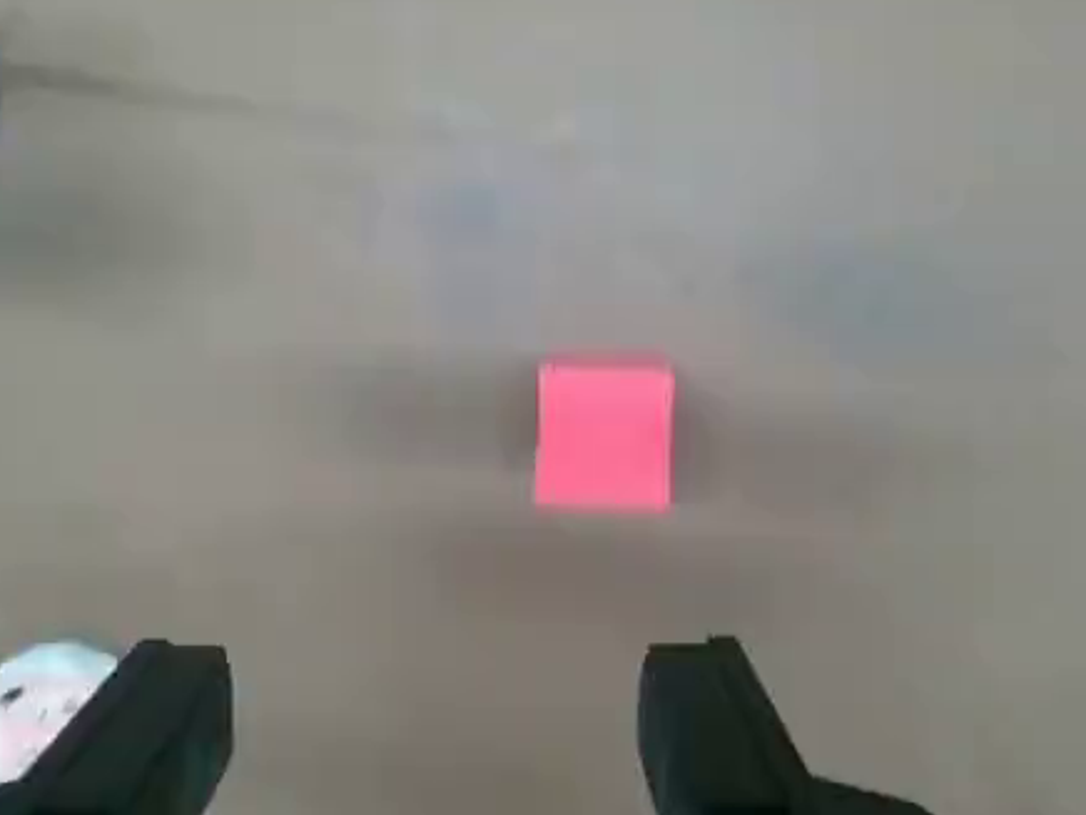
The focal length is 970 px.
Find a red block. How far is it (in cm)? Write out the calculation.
Pixel: (604, 457)
Endpoints: (538, 435), (670, 439)
Size in the image = sqrt((670 - 538)**2 + (439 - 435)**2) = 132 px
Physical size ~ 5.7 cm
Distance = focal length * physical size / size in the image = 970 * 5.7 / 132 = 41.9 cm
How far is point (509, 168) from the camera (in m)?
0.534
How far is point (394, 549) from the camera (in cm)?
56.0
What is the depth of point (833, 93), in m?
0.517
